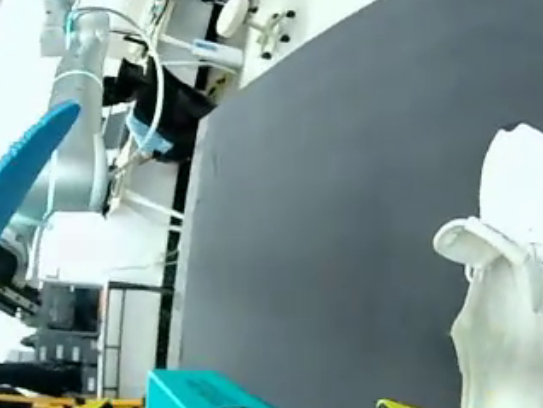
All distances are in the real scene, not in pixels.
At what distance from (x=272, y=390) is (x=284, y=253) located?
22.2 cm

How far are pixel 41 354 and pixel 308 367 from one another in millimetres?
2497

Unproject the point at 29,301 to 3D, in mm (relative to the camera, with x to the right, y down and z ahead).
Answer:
(-216, 79, 262)

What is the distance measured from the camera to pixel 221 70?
3303 millimetres

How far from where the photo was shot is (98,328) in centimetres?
232.9

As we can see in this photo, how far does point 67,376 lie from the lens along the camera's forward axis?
75.94 inches

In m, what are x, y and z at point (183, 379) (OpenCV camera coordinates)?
(-0.161, 0.321, 0.594)

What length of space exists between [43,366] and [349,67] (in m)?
2.446

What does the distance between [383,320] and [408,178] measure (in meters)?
0.166

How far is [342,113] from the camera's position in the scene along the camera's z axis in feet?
1.728

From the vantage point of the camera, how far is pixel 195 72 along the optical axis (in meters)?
3.344

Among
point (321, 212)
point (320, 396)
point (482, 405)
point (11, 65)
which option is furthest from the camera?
point (11, 65)

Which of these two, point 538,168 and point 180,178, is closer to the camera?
point 538,168

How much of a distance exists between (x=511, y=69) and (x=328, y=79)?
0.316 metres

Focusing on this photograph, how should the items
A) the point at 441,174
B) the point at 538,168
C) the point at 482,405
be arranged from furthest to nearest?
1. the point at 441,174
2. the point at 538,168
3. the point at 482,405

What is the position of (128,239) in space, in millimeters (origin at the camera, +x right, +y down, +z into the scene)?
(-1235, 285, 2958)

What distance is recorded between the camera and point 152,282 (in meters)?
3.046

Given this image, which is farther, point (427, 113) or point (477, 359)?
point (427, 113)

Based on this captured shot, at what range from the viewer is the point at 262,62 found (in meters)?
2.671

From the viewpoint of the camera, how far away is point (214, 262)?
78.7 cm

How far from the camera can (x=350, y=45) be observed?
54.1cm

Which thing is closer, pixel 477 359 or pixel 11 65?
pixel 477 359

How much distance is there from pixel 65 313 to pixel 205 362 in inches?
81.15
